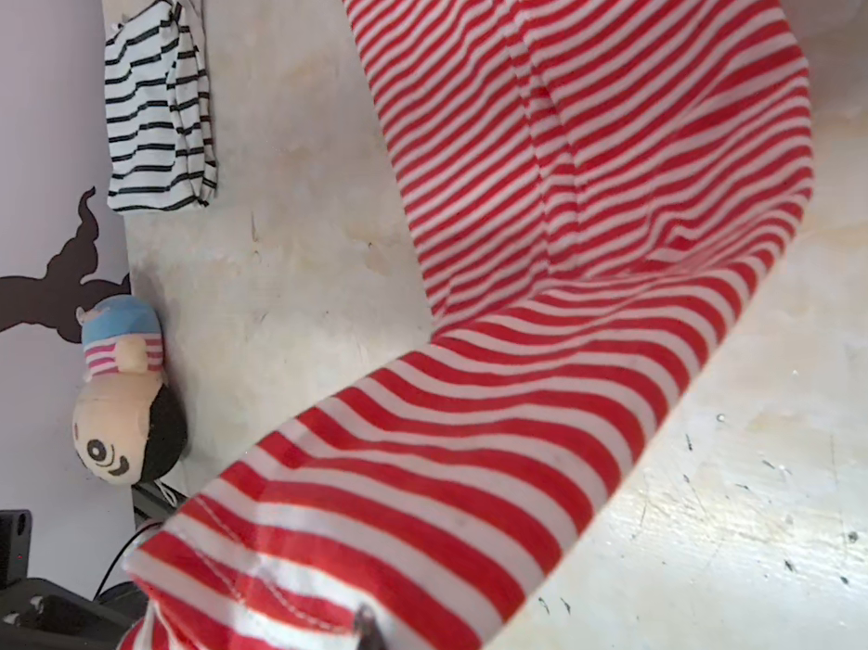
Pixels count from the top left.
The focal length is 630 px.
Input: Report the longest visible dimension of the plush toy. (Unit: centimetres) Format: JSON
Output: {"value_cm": 16.4}
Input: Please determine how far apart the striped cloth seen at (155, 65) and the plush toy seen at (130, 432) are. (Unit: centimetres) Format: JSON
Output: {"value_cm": 30.7}
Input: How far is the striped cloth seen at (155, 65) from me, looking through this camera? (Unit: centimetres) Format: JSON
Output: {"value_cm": 53.5}
